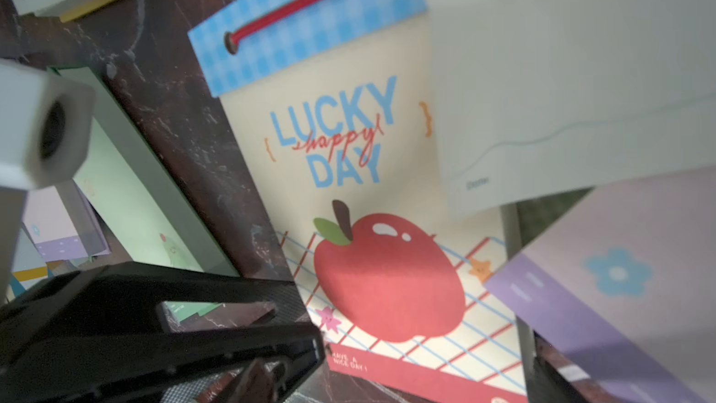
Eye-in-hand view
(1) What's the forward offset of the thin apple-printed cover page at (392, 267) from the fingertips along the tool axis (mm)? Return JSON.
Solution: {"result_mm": 22}
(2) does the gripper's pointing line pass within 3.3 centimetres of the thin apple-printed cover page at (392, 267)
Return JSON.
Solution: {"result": true}
